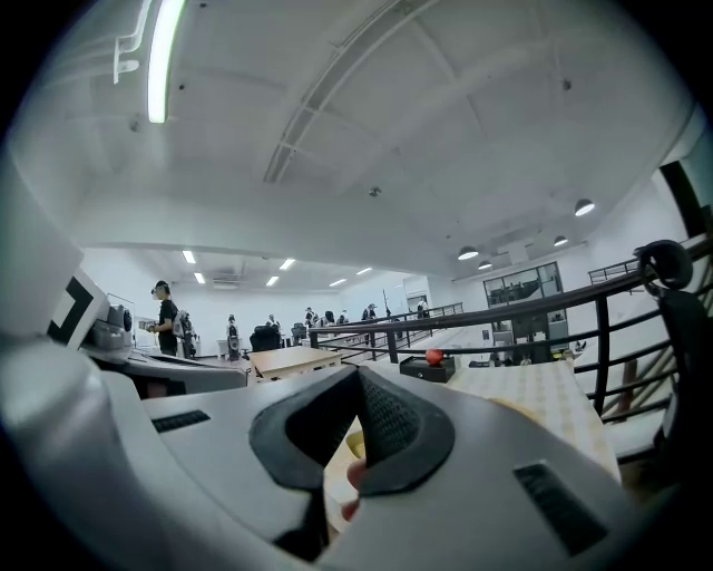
[request] Depth ordering question: the point at [271, 248] in front of the point at [491, 191] relative to the camera?
[reply] Yep
[request] Depth ordering question: the point at [381, 254] in front of the point at [253, 141] relative to the camera?
[reply] Nope
[request] Depth ordering question: the point at [396, 161] in front of the point at [267, 253] relative to the camera?
[reply] Nope
[request] I'd like the distance from the camera to the point at [381, 145]. Answer in m.
[reply] 2.33 m
[request] Not the pixel distance, the real one: how far is the point at [491, 191] from the point at [253, 141]? Answer in m.
[reply] 4.85 m
